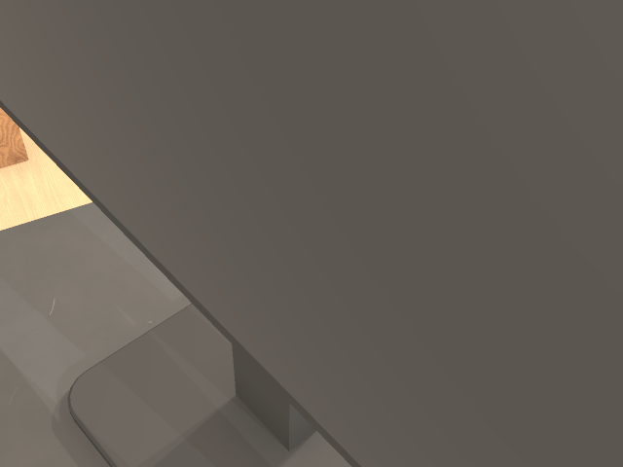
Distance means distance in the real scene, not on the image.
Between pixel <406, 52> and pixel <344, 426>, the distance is 0.241 meters.
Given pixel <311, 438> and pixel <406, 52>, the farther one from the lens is pixel <311, 438>.
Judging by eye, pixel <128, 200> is 0.546 meters from the camera.
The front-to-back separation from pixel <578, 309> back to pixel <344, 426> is 0.187 meters.
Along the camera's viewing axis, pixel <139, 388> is 0.607 meters out.
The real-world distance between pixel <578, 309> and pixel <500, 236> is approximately 0.033 meters.
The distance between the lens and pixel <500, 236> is 0.285 meters.
